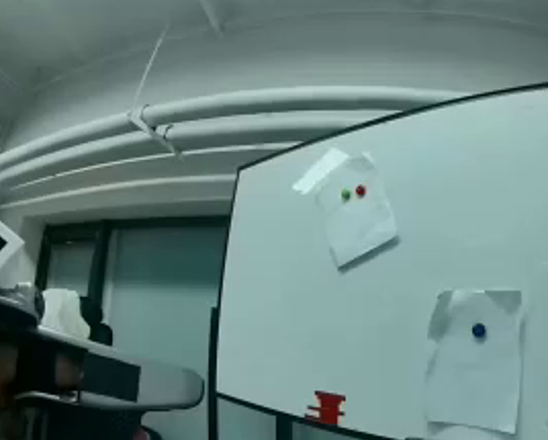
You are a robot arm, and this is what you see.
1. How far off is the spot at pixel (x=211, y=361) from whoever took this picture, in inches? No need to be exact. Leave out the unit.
45
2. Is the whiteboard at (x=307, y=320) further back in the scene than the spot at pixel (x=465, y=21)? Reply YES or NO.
NO
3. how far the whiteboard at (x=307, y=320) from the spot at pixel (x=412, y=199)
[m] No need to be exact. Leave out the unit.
0.44
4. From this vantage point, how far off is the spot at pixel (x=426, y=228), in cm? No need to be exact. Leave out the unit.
67
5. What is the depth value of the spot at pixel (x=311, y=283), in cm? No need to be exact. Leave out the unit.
88
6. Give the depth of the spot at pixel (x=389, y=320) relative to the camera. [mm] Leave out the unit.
665
